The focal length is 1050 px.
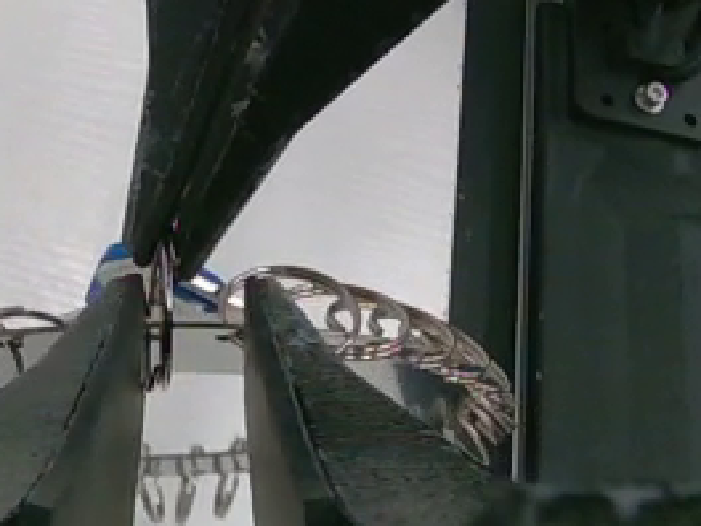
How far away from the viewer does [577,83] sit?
1.556 feet

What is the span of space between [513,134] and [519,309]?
0.268 feet

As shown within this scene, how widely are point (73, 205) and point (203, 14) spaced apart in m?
0.28

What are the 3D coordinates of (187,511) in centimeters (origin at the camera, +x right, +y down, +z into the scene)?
(-5.7, 8.6, 36.4)

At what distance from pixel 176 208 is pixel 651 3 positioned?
15.56 inches

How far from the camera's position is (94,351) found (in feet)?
0.36

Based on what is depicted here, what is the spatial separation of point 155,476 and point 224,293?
217 millimetres

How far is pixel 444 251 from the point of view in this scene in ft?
1.43

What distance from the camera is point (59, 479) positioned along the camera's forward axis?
0.08m

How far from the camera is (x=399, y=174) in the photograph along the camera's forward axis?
44.0cm

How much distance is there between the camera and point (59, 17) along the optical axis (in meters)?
0.41

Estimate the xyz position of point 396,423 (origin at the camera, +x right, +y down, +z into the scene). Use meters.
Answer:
(0.004, 0.014, 0.096)

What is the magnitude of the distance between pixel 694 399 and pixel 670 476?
0.04m

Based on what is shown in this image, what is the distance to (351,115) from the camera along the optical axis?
443 millimetres

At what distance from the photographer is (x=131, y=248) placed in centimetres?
15.6

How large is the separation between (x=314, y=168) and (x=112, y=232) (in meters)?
0.09

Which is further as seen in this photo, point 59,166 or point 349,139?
point 349,139

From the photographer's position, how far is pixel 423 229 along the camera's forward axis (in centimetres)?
43.5

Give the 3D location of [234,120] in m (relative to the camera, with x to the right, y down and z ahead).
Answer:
(-0.015, -0.018, 0.130)
